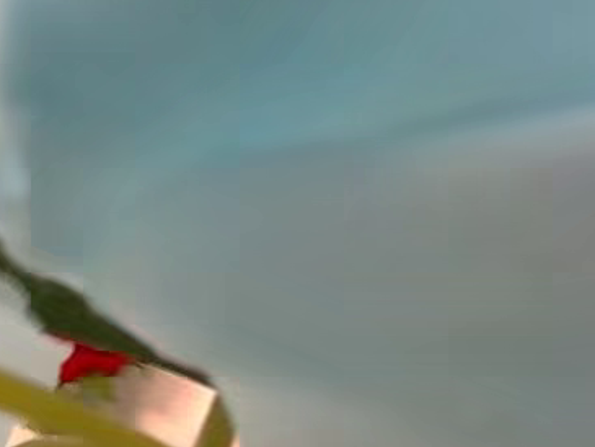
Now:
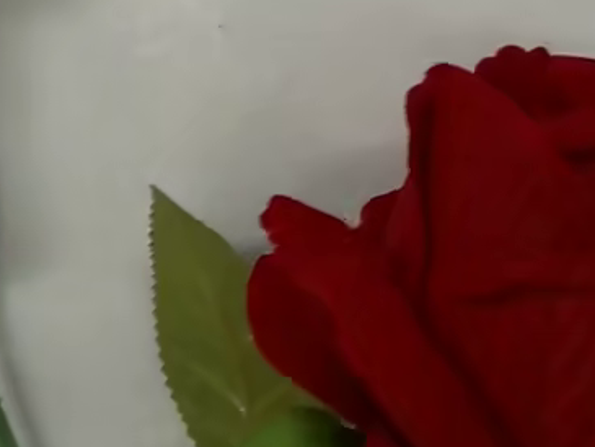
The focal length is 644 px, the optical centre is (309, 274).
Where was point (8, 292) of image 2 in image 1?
out of view
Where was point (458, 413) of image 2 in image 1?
out of view
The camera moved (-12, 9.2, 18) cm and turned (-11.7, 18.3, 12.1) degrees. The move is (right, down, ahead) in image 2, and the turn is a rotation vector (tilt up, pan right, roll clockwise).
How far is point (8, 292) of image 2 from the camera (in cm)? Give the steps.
Match in image 1: out of view, so can't triangulate
Estimated depth ~ 15.2 cm
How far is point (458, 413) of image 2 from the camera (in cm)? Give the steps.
Match in image 1: out of view, so can't triangulate
Estimated depth ~ 7.6 cm
